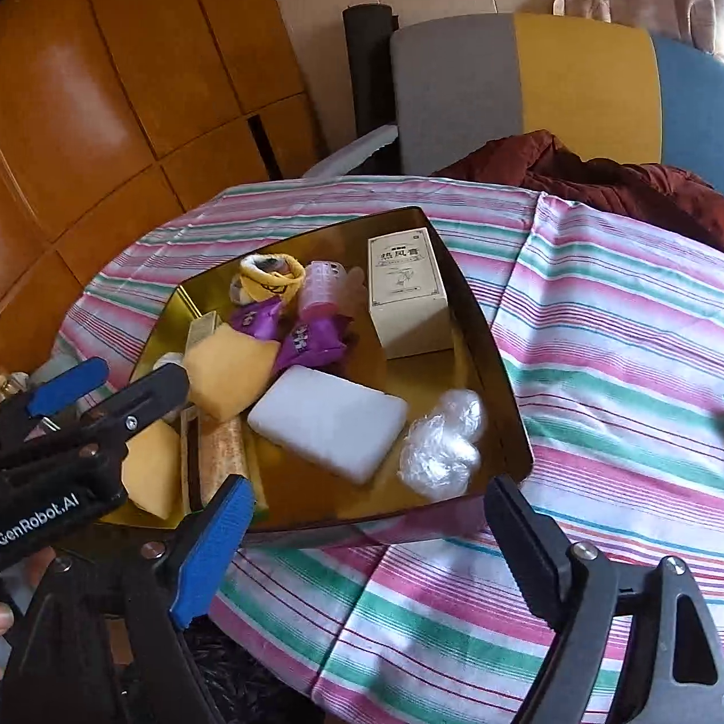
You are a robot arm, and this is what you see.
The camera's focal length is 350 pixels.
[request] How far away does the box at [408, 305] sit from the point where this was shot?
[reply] 8.8 inches
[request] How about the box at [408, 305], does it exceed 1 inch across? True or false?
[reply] True
